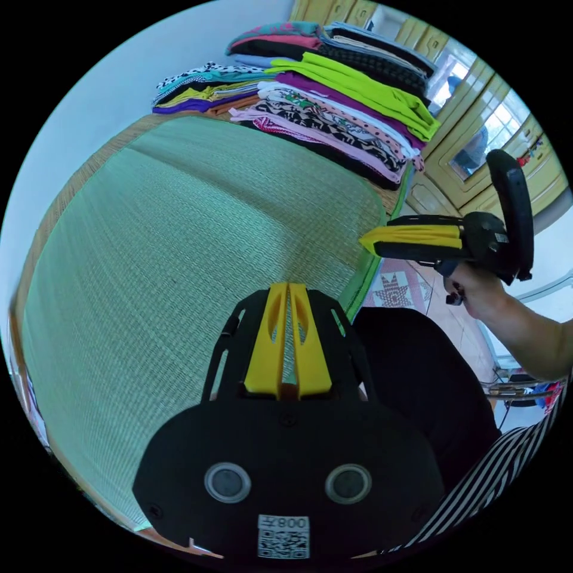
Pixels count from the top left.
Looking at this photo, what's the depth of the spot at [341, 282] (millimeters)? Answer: 177
